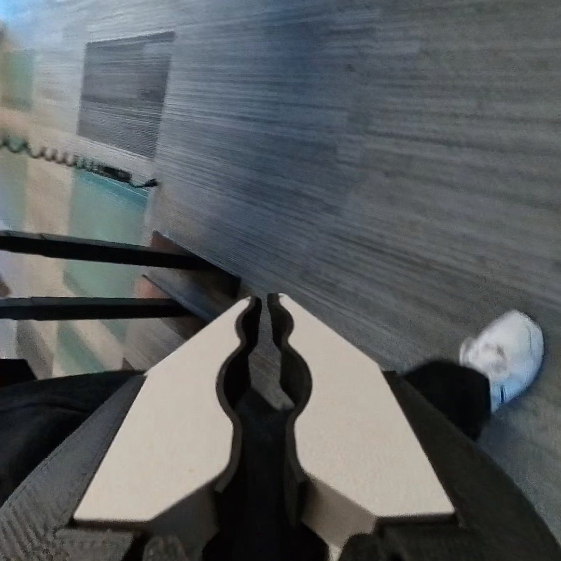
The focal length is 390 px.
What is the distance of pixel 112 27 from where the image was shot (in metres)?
1.974

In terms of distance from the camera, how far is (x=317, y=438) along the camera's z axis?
75 millimetres

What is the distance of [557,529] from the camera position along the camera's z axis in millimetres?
668

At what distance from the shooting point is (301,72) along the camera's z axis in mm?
1159

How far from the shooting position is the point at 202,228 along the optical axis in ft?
4.723

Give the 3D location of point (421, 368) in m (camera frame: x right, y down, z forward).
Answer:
(0.251, 0.165, 0.689)

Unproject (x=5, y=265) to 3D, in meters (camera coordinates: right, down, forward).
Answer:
(-2.420, -0.090, 3.385)

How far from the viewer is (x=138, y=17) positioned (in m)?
1.810

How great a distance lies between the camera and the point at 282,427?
360 mm

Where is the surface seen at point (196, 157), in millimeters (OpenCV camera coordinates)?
(-310, -425, 1484)

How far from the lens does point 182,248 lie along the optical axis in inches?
59.19

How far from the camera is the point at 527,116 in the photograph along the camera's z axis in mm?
779
